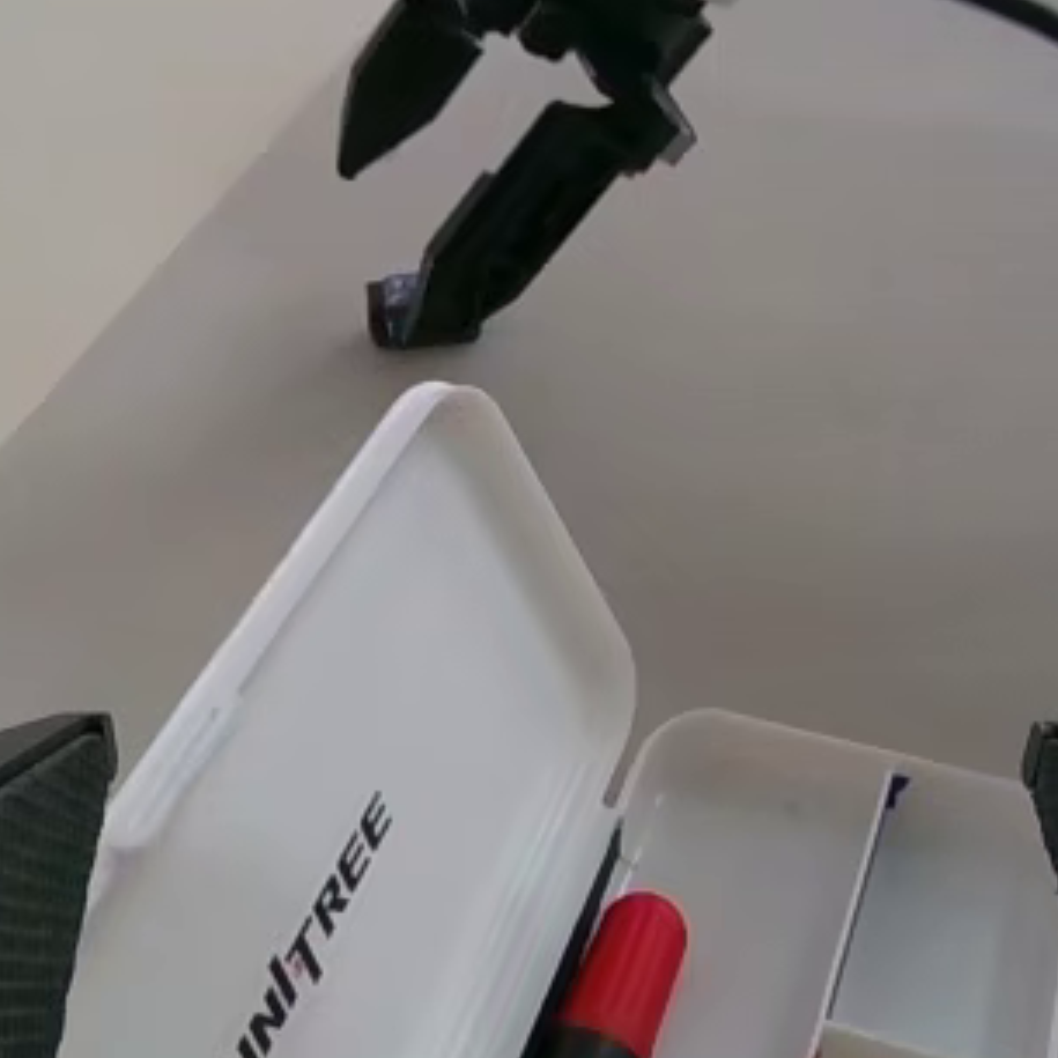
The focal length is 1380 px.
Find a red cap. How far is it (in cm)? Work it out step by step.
Location: (622, 966)
Opposite edges: (590, 951), (673, 987)
Apparent span = sqrt((673 - 590)^2 + (987 - 951)^2) = 90 px
Physical span: about 1.6 cm
Depth = focal length * physical span / apparent span = 1380 * 1.6 / 90 = 24.5 cm
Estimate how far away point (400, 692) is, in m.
0.209
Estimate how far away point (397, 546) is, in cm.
21.0
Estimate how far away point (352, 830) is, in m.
0.198
